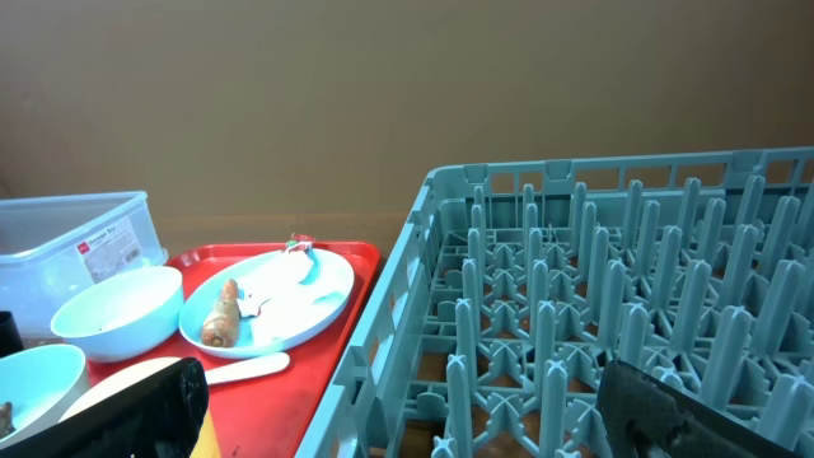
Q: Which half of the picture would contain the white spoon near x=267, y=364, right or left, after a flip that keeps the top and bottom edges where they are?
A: Right
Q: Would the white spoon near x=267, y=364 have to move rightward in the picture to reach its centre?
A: Yes
